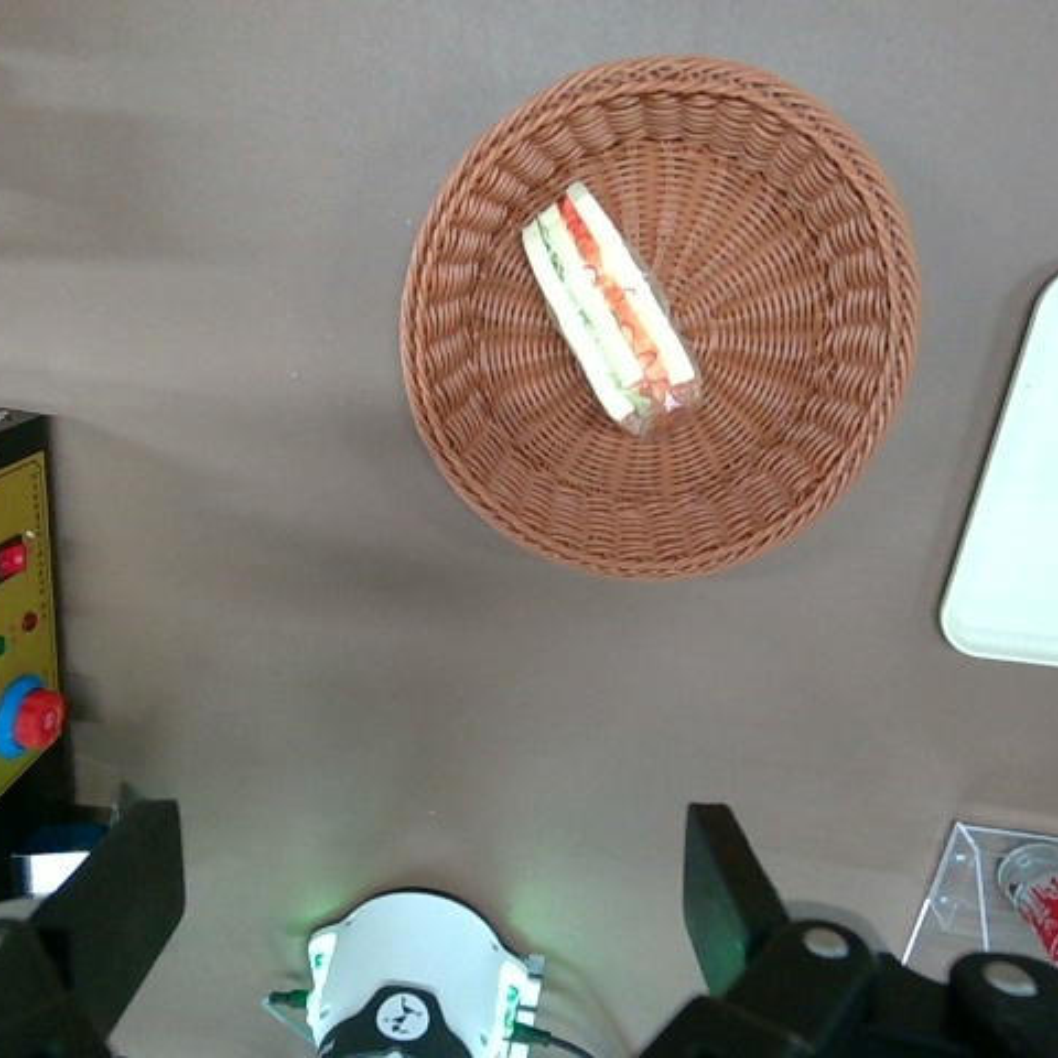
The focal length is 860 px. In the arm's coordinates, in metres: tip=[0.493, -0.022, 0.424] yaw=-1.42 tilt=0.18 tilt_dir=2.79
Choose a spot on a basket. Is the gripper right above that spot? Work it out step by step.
Basket: at (457, 422)
Going straight down, the gripper lands at: (536, 417)
Gap right in the image ≈ -0.048 m
Gap up in the image ≈ 0.002 m
Image right, in the arm's axes = (cos(yaw), sin(yaw)) = (cos(-1.42), sin(-1.42)) = (0.150, -0.989)
Image up, in the arm's axes = (-sin(yaw), cos(yaw)) = (0.989, 0.150)
Move = gap right × image right + gap up × image up = -0.048 × (0.150, -0.989) + 0.002 × (0.989, 0.150) = (-0.005, 0.048) m
Goal = tip + move = (0.493, -0.022) + (-0.005, 0.048) = (0.488, 0.026) m
Length of the move = √((-0.005)² + 0.048²) = 0.048 m
Lined up (within 0.02 m)? 0.048 ≥ 0.02, so no
